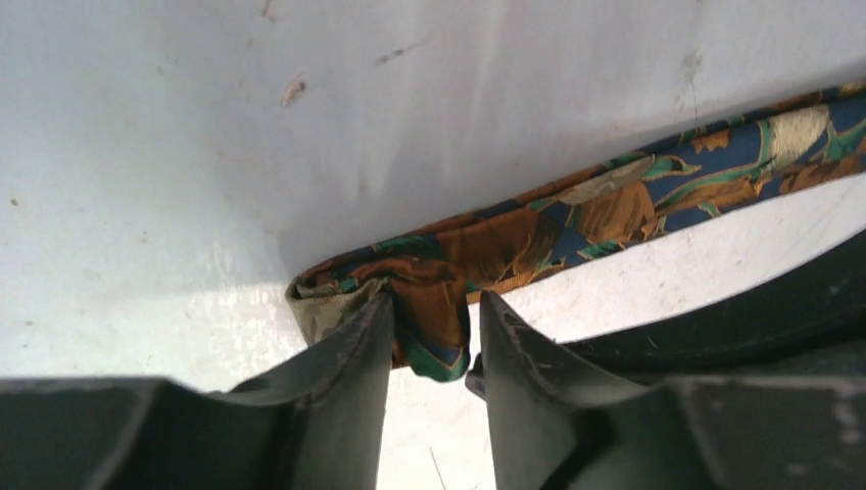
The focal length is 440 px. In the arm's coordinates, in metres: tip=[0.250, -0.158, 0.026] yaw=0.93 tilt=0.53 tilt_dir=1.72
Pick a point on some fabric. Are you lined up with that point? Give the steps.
Fabric: pixel (765, 153)
Spot straight below the gripper: (428, 298)
Error right in the image: about 0.166 m
Error up in the image: about 0.029 m
Image right, in the arm's axes = (cos(yaw), sin(yaw)) = (cos(0.93), sin(0.93)) = (0.598, 0.802)
Image up, in the arm's axes = (-sin(yaw), cos(yaw)) = (-0.802, 0.598)
Move = error right * image right + error up * image up = 0.166 * (0.598, 0.802) + 0.029 * (-0.802, 0.598) = (0.076, 0.150) m
Target = tip + move = (0.250, -0.158) + (0.076, 0.150) = (0.326, -0.008) m
Length of the move = sqrt(0.076^2 + 0.150^2) = 0.168 m
Lined up (within 0.02 m)? 0.168 >= 0.02, so no
